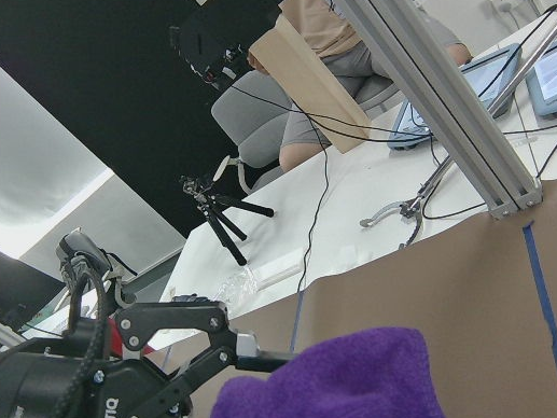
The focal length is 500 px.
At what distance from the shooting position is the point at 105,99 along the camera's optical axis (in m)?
2.841

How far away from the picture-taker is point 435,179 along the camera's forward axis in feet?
3.366

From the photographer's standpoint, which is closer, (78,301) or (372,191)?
(78,301)

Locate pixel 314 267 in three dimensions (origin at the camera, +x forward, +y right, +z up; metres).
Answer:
(1.147, 0.082, -0.135)

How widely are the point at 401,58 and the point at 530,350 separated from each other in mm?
353

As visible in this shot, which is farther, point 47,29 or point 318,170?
point 47,29

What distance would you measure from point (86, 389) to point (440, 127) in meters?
0.516

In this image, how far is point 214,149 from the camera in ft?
9.604

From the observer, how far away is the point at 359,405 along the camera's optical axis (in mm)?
172

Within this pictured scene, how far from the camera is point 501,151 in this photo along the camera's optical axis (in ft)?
2.088

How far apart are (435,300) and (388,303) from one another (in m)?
0.080

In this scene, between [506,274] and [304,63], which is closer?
[506,274]

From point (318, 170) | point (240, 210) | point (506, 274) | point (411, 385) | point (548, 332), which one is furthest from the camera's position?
point (240, 210)

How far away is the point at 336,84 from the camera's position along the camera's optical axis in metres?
1.369

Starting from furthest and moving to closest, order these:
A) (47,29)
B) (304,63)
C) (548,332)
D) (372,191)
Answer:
(47,29) > (304,63) > (372,191) > (548,332)

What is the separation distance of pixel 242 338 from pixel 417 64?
415mm

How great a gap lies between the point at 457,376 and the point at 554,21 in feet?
2.963

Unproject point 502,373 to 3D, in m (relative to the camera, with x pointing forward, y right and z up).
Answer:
(0.551, 0.246, -0.181)

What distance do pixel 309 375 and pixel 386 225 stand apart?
903 millimetres

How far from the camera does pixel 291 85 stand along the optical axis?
1.341 meters

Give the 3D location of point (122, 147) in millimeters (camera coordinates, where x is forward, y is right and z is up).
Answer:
(3032, -957, 379)

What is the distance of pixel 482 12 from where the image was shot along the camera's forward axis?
2.369 meters

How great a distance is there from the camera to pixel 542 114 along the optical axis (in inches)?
36.33
